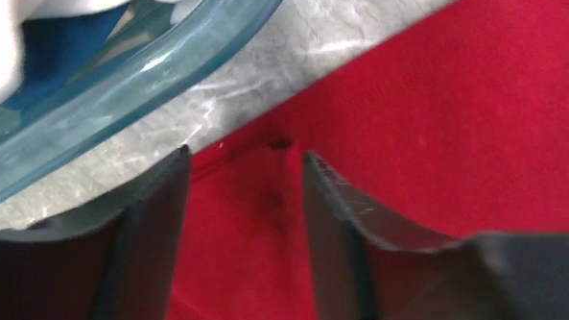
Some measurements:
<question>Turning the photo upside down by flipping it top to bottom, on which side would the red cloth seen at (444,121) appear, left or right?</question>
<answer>right</answer>
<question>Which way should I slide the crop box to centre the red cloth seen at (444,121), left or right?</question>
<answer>right</answer>
